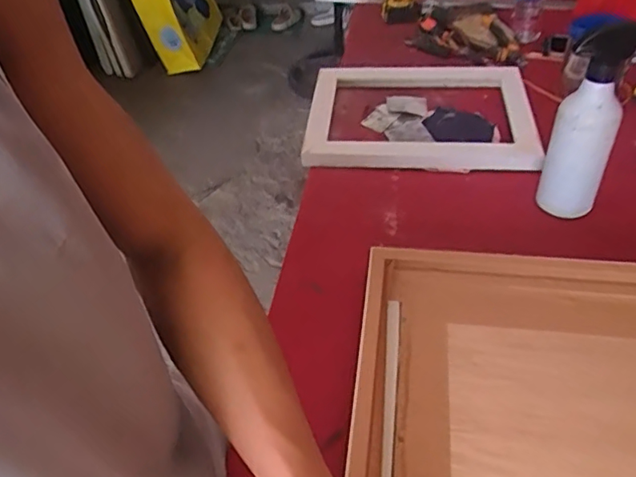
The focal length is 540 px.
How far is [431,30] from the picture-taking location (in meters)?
1.102

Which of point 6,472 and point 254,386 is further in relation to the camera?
point 254,386

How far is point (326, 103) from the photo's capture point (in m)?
0.928

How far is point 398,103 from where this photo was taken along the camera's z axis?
3.027ft

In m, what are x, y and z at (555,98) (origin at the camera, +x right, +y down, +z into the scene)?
(0.404, -0.239, 0.925)

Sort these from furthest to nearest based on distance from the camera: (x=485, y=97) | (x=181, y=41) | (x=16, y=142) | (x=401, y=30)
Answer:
(x=181, y=41) → (x=401, y=30) → (x=485, y=97) → (x=16, y=142)

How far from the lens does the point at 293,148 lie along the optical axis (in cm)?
222.5

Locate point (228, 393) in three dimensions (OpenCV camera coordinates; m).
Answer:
(-0.059, 0.103, 0.361)

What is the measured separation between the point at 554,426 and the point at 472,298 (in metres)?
0.158

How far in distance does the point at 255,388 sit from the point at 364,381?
0.609 feet

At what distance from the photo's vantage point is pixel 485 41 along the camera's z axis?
43.11 inches

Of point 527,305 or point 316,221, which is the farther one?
point 316,221

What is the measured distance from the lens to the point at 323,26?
9.104 feet

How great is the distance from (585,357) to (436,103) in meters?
0.537

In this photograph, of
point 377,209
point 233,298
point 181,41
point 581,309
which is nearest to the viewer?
point 233,298

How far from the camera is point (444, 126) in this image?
2.851 ft

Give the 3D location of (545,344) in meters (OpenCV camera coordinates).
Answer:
(0.233, 0.109, 0.557)

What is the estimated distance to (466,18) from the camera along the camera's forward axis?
1113 millimetres

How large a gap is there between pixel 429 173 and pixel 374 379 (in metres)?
0.390

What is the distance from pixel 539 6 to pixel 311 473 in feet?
3.365

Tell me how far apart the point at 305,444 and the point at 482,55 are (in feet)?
2.856

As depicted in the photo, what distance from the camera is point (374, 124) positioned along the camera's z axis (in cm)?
90.0

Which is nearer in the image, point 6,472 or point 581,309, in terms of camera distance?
point 6,472
